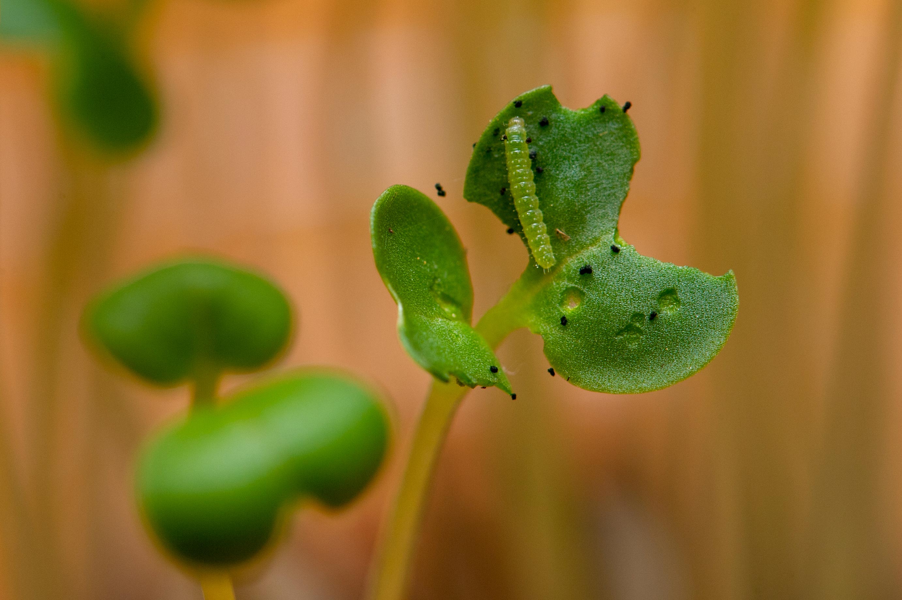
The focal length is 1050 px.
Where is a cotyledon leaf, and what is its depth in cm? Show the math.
Location: (594, 264)
Opposite edges: (518, 97), (669, 383)
Apparent size = √((669 − 518)² + (383 − 97)²) = 323 px
True size ≈ 1.5 cm
Depth = focal length × true size ÷ apparent size = 1050 × 1.5 ÷ 323 = 4.9 cm
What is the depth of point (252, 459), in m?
0.052
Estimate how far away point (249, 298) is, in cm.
6.0
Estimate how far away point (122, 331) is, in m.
0.058
